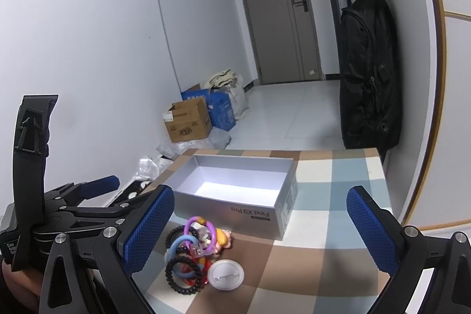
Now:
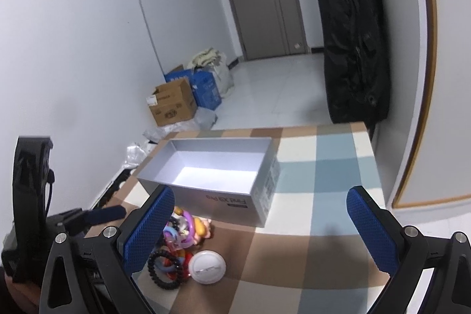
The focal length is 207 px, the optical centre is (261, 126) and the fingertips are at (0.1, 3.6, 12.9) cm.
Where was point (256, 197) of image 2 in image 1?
[278, 211]
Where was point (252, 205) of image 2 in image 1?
[275, 218]
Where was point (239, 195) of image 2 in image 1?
[263, 208]
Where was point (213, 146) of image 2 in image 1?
[235, 163]
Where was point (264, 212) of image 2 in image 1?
[283, 226]
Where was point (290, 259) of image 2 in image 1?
[306, 269]
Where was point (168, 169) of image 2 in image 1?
[189, 183]
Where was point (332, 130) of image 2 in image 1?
[347, 155]
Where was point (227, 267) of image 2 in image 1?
[246, 275]
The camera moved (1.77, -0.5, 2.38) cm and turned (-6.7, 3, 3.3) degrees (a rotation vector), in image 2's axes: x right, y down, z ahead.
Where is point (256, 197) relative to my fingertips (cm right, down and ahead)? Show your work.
In image 1: (278, 211)
Lens distortion: too large to triangulate
Depth ≈ 20.6 cm
Right of the camera ≈ -0.6 cm
Down from the camera ≈ 7.3 cm
Offset = (right, down, depth) − fingertips = (-0.6, 7.3, 20.6) − (0.1, 3.6, 12.9) = (-0.7, 3.7, 7.7) cm
If I closed now, would that point be between the fingertips? no
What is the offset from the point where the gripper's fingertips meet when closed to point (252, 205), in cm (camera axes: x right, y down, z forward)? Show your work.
In image 1: (275, 218)
Lens distortion: too large to triangulate
Depth ≈ 20.0 cm
Right of the camera ≈ -0.9 cm
Down from the camera ≈ 8.0 cm
Offset = (right, down, depth) − fingertips = (-0.9, 8.0, 20.0) − (0.1, 3.6, 12.9) = (-1.0, 4.4, 7.1) cm
If I closed now, would that point be between the fingertips? no
